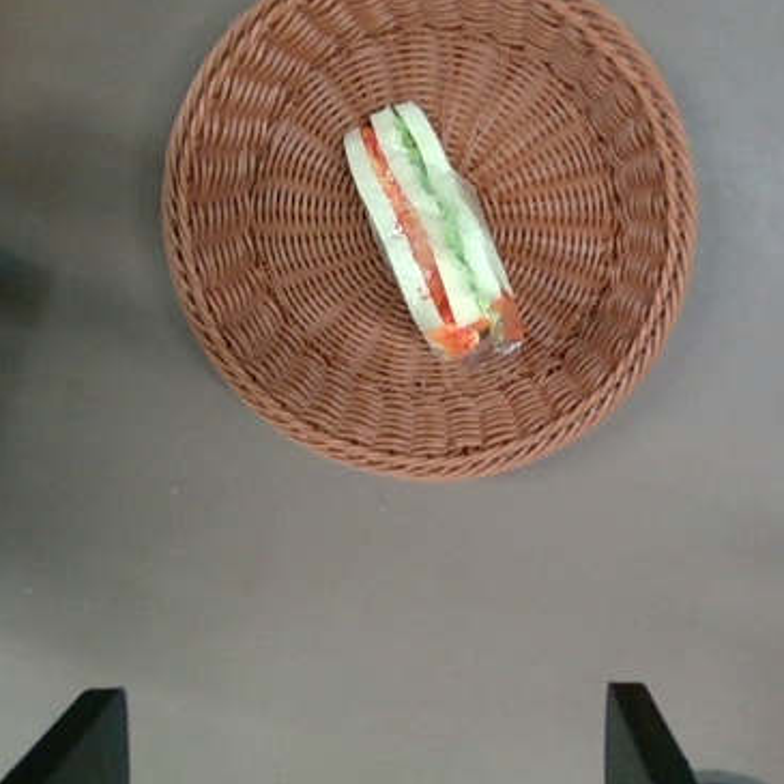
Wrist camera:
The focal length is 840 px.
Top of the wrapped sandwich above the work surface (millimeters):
128
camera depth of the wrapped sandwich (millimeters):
418
